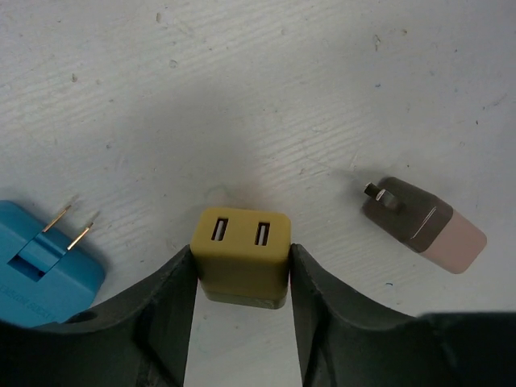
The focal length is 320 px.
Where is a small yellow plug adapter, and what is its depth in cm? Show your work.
Location: (241, 242)
Opposite edges: (192, 252), (288, 262)
Apparent size = √((288 − 192)² + (262 − 252)²) = 97 px
Actual size ≈ 4.0 cm
Depth = focal length × actual size ÷ apparent size = 320 × 4.0 ÷ 97 = 13.2 cm
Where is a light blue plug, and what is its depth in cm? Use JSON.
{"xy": [40, 270], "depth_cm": 14.3}
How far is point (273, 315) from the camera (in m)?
0.190
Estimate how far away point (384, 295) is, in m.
0.201
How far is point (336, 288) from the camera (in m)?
0.092
